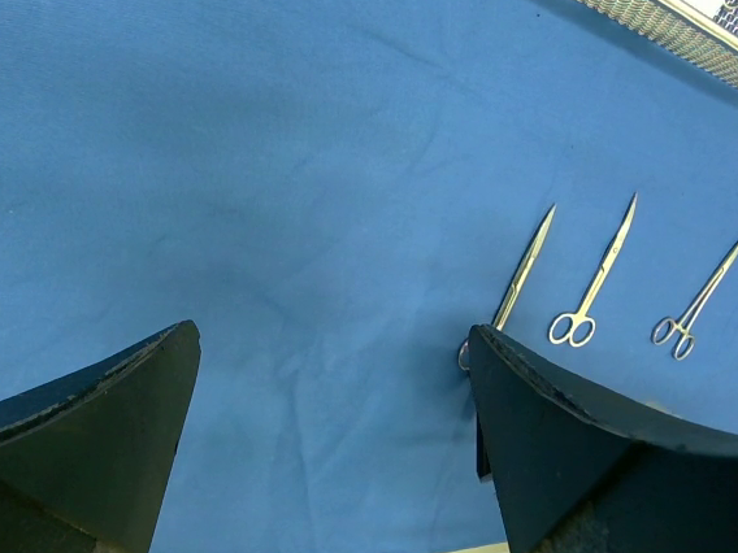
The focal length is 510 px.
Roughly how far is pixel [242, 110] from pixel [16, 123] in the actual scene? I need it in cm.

Somewhere around 9.8 cm.

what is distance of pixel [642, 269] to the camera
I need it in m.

It's 0.445 m away.

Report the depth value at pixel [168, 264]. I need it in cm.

Around 26.3 cm.

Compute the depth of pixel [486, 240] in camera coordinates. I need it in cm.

35.5 cm or so.

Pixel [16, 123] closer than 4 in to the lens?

no

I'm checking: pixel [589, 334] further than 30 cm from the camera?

yes

